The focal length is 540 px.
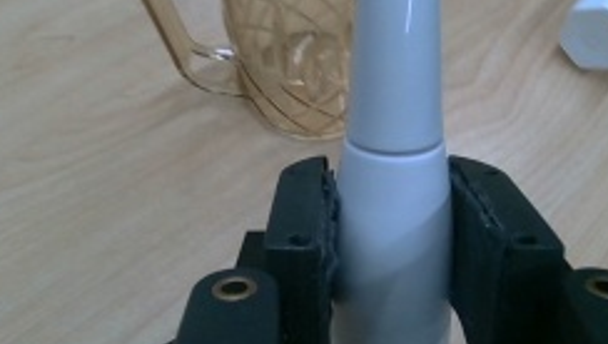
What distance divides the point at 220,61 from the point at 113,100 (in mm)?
56

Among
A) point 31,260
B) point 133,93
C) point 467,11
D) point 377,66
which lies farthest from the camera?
point 467,11

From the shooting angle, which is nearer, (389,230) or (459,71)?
(389,230)

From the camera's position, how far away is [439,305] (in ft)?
0.311

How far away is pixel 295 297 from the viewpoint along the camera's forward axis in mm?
76

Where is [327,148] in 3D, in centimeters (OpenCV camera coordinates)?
(1.2, -1.1, 25.5)

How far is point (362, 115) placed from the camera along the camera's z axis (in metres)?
0.089

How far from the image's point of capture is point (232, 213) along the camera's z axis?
240 mm

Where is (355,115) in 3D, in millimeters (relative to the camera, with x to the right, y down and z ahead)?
(9, -9, 90)

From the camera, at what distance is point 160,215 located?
0.240m

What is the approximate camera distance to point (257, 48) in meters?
0.216

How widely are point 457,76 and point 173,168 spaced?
0.487 feet

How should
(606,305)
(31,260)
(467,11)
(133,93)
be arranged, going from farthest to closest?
(467,11) > (133,93) > (31,260) > (606,305)

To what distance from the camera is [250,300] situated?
6.9 cm

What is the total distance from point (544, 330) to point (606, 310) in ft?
0.042

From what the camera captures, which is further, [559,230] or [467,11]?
[467,11]

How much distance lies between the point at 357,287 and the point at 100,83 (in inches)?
8.77

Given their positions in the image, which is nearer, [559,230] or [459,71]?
[559,230]

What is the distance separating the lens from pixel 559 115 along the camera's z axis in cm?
26.3

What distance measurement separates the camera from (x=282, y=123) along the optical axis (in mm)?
250

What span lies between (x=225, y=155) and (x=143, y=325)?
8.2cm

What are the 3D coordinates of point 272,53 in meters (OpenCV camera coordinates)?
(-0.012, -0.047, 0.215)
